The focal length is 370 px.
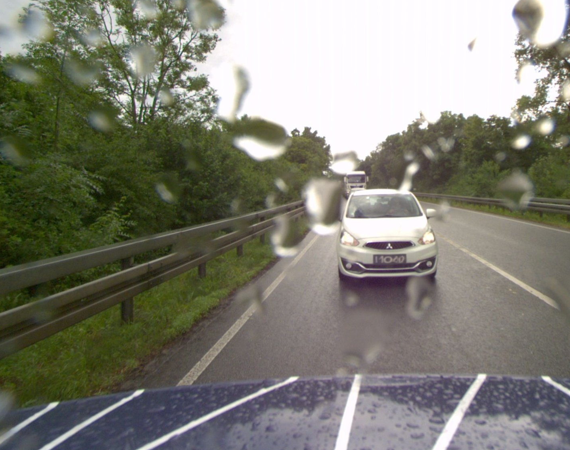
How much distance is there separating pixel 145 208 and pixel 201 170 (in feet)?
8.10

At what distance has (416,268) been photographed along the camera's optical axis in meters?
5.35

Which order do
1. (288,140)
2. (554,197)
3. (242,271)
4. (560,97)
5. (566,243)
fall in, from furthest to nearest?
(288,140)
(560,97)
(554,197)
(566,243)
(242,271)

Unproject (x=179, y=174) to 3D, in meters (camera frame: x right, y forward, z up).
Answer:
(-2.93, 11.40, 1.50)

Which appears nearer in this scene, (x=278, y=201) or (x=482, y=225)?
(x=482, y=225)

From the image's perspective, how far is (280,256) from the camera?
911 cm

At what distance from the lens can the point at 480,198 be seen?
23.4 metres

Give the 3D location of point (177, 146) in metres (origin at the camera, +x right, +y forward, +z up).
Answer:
(-2.87, 10.89, 2.24)

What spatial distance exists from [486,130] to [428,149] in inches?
341

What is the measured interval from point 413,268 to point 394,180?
69696 millimetres

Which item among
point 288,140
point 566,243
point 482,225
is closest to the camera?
point 566,243

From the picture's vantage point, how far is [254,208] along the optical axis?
50.1 ft

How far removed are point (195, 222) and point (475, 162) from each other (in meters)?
28.9

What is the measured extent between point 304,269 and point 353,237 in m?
2.08

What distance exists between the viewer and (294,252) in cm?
990

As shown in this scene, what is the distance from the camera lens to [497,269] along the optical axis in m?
6.44

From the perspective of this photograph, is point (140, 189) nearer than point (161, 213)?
Yes

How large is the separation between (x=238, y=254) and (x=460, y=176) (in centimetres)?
3156

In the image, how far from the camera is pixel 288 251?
381 inches

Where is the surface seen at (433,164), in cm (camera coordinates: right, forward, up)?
(1686, 3856, 684)

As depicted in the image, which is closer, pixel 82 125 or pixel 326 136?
pixel 82 125

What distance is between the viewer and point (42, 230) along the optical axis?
21.5ft

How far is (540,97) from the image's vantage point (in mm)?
27342
